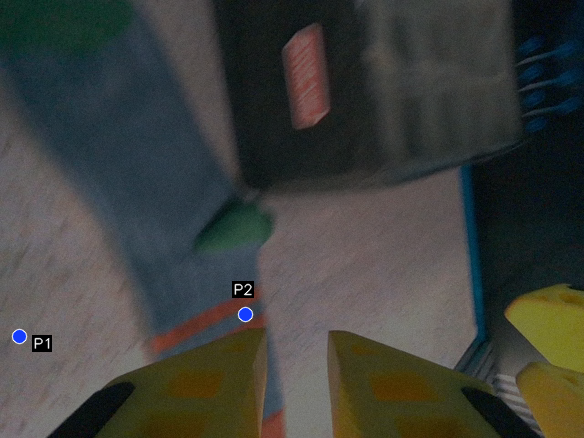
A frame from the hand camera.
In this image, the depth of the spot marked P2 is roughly 0.23 m.
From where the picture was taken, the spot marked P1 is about 0.16 m away.
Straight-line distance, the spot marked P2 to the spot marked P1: 0.12 m.
